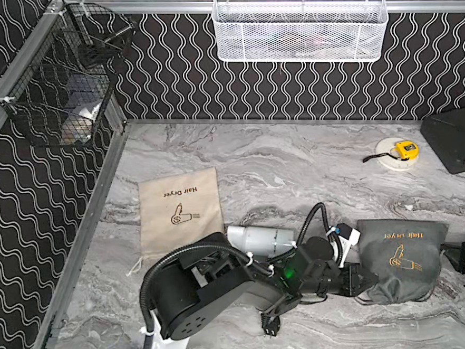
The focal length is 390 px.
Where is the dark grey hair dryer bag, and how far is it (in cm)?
(401, 257), 88.1 cm
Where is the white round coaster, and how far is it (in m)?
(387, 145), 1.168 m
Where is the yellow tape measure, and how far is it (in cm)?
(408, 150), 112.5 cm
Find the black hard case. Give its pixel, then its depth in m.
(463, 142), 1.118 m
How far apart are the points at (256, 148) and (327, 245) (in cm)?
49.5
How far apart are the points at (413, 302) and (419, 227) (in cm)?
17.3
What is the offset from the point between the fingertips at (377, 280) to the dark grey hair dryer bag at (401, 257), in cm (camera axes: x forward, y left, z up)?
2.7, -6.1, 4.3
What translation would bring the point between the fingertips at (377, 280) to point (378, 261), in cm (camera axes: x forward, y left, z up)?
3.6, -1.1, 3.1
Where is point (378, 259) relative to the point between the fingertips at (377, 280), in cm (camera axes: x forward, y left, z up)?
4.5, -1.3, 3.4
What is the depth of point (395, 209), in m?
1.03
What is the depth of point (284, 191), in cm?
107.6
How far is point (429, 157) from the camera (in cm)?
114.7
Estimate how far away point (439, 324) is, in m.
0.85
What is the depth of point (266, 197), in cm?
105.5
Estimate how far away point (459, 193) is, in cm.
107.1
